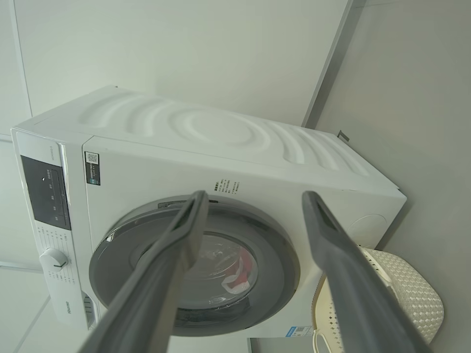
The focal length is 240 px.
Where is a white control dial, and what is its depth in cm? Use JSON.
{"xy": [52, 259], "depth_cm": 40.4}
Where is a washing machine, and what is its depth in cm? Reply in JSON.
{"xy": [126, 148], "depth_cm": 35.5}
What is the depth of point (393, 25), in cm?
60.7
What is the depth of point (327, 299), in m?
0.54
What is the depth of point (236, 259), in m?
0.59
